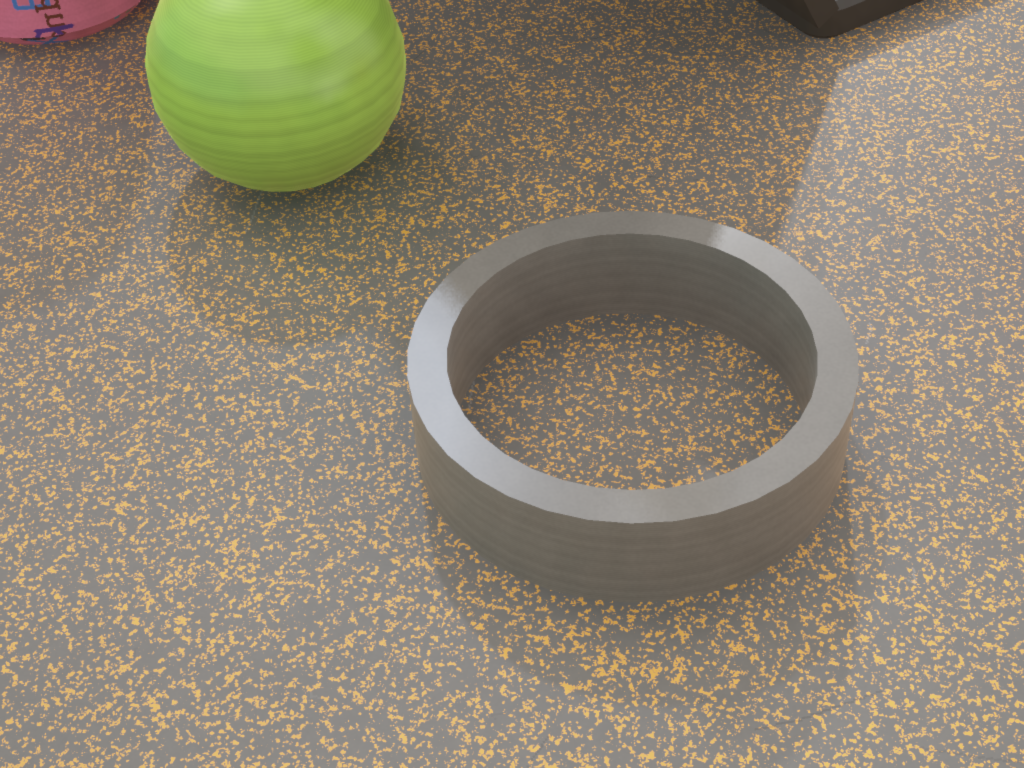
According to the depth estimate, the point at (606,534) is twenty-nine centimetres from the camera.
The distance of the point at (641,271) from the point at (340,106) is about eight centimetres.
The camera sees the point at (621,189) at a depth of thirty-nine centimetres.
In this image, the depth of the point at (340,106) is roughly thirty-six centimetres.
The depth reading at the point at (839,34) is forty-four centimetres.
